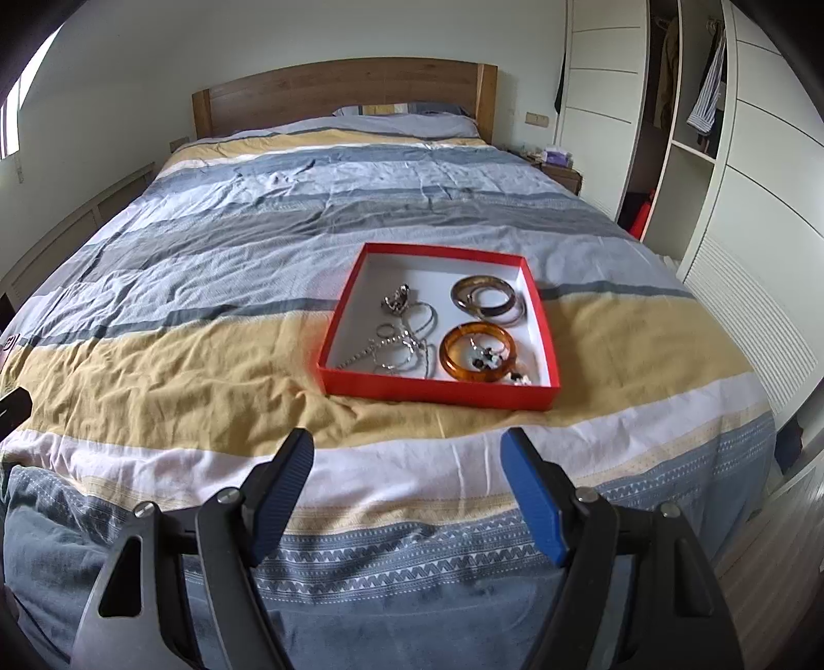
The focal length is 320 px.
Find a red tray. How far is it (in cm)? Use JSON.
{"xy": [330, 350], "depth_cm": 28.4}
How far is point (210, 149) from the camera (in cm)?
111.9
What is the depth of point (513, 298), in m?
0.35
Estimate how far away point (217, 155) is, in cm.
110.7
